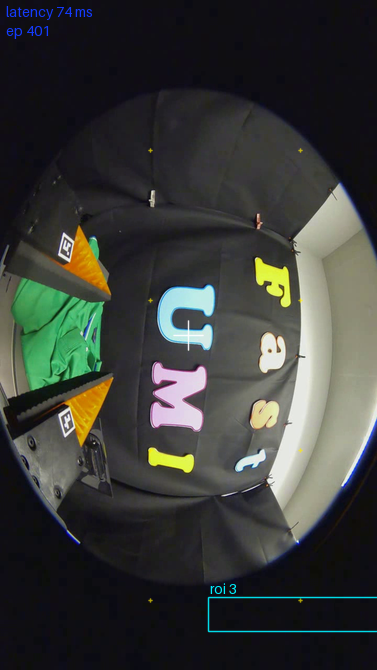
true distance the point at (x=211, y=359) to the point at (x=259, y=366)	35.0 centimetres.
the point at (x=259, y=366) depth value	89.7 centimetres.
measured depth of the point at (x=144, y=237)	87.9 centimetres.
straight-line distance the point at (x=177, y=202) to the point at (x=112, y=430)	146.2 centimetres.
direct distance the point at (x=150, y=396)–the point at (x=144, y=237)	94.0 centimetres.
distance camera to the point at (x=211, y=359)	87.5 centimetres.
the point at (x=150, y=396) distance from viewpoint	83.6 centimetres.
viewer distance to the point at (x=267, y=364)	90.2 centimetres.
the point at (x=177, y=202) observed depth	78.6 centimetres.
